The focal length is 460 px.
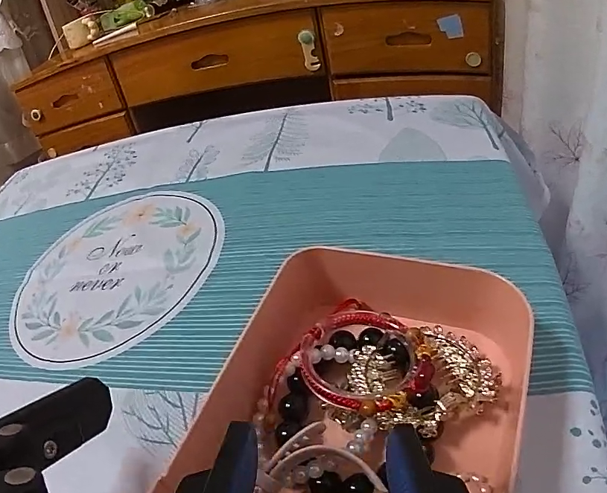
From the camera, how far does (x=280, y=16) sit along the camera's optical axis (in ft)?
2.790

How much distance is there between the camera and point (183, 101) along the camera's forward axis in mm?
1012

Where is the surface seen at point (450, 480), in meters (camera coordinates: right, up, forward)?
(0.032, -0.049, 0.084)

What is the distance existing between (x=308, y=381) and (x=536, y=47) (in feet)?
1.862

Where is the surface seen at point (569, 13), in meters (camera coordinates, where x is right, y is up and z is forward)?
(0.317, 0.307, 0.444)

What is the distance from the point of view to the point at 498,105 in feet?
2.874

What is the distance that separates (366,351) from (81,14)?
148.5cm

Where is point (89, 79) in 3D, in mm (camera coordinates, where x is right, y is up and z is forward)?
(-521, 433, 992)

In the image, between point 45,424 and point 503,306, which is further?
point 503,306

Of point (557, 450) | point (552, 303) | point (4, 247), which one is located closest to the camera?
point (557, 450)

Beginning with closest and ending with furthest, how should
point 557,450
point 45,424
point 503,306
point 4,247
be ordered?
point 45,424
point 557,450
point 503,306
point 4,247

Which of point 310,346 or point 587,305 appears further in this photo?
point 587,305

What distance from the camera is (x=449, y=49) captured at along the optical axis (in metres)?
0.826

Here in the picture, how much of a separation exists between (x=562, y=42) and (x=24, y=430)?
0.640m

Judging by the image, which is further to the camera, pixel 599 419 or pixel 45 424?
pixel 599 419

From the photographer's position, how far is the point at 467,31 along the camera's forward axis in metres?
0.795

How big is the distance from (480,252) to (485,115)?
0.227 meters

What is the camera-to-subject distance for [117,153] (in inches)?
21.33

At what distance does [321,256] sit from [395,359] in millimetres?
69

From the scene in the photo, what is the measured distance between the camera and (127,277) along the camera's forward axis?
33.8 centimetres

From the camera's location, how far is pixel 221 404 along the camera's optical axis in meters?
0.192

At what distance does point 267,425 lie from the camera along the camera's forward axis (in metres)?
0.205

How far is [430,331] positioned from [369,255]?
0.168 feet
